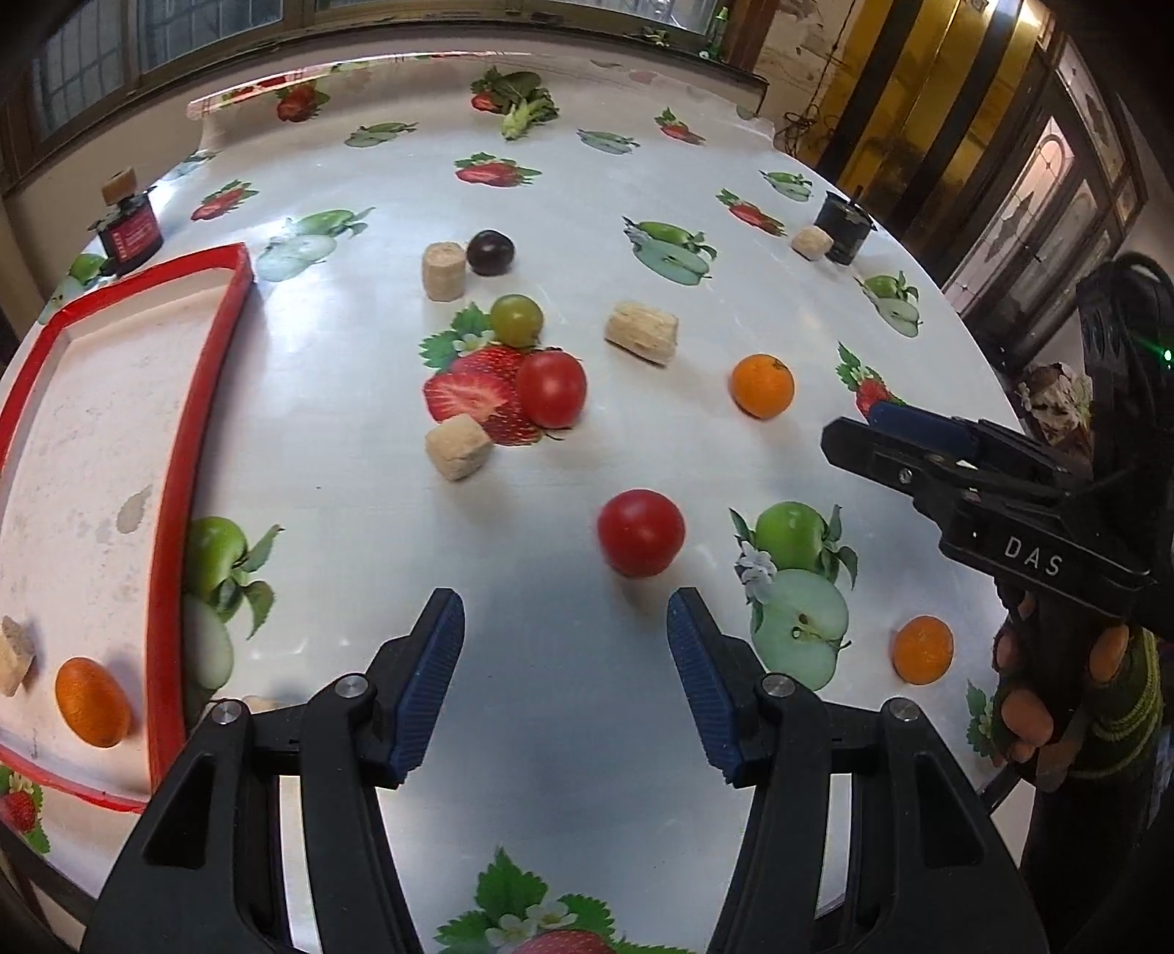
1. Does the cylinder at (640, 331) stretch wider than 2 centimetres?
yes
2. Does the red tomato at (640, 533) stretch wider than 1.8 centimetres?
yes
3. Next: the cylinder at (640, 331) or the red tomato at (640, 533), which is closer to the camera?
The red tomato, by the look of it.
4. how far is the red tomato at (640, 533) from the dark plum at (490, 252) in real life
Best guess: 18.2 centimetres.
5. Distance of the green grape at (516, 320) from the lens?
Roughly 20.8 centimetres.
